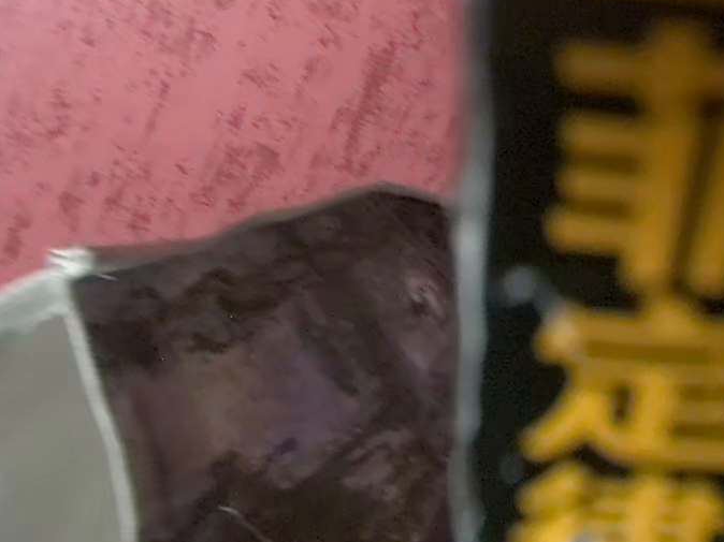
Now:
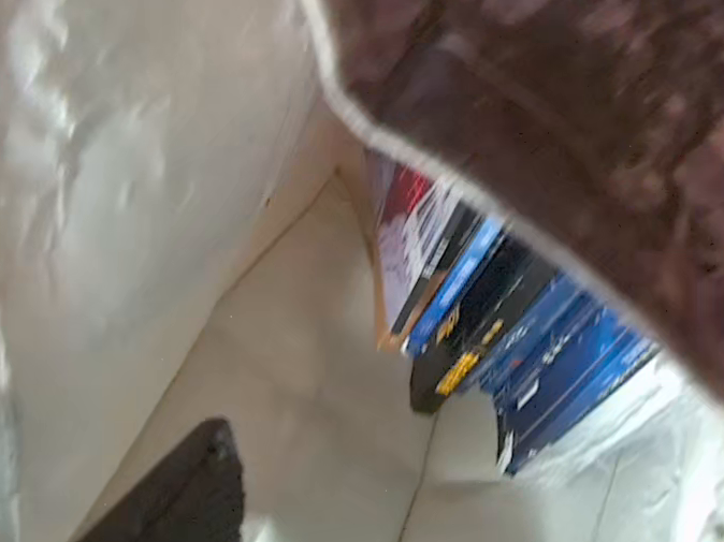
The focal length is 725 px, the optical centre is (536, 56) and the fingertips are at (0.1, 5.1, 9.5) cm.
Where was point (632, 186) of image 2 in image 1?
out of view
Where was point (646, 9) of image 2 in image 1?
[406, 464]
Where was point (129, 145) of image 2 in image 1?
out of view
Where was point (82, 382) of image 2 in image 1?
out of view
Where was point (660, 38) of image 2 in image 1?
[416, 486]
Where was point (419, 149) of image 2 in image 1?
out of view
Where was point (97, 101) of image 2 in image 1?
out of view
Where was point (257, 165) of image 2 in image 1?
out of view
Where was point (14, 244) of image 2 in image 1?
out of view
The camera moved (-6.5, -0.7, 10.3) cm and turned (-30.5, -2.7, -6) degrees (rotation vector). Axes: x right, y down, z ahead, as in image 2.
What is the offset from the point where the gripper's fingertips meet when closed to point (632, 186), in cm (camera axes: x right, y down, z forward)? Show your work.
In image 1: out of view, so can't triangulate
Depth by eye ≈ 13.5 cm
Right of the camera = (x − centre x) × depth / focal length = (632 − 536) × 13.5 / 725 = 1.8 cm
Down from the camera = (y − centre y) × depth / focal length = (186 − 56) × 13.5 / 725 = 2.4 cm
Offset = (right, down, depth) − fingertips = (1.8, 2.4, 13.5) − (0.1, 5.1, 9.5) = (1.7, -2.7, 4.0) cm
Between the fingers? no
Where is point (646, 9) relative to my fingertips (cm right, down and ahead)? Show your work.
In image 1: (406, 464)
Lens distortion: small
Corrected for the turn = (406, 464) rotated by (30.5, 2.7, 6) degrees = (438, 29)
Parallax in x = 438 − 646 = -208 px
Pixels from centre = 438 − 536 = -98 px
Depth = (focal length × move right − pixels from centre × move ahead) / parallax = (725 × (-6.5) − (-98) × 10.3) / (-208) = (-4712.5 − (-1009.4)) / (-208) = -3703.1 / (-208) = 17.8 cm
Right of the camera = (x − centre x) × depth / focal length = (646 − 536) × 17.8 / 725 = 2.7 cm
Down from the camera = (y − centre y) × depth / focal length = (9 − 56) × 17.8 / 725 = -1.2 cm
Offset = (right, down, depth) − fingertips = (2.7, -1.2, 17.8) − (0.1, 5.1, 9.5) = (2.6, -6.3, 8.3) cm
Between the fingers? no
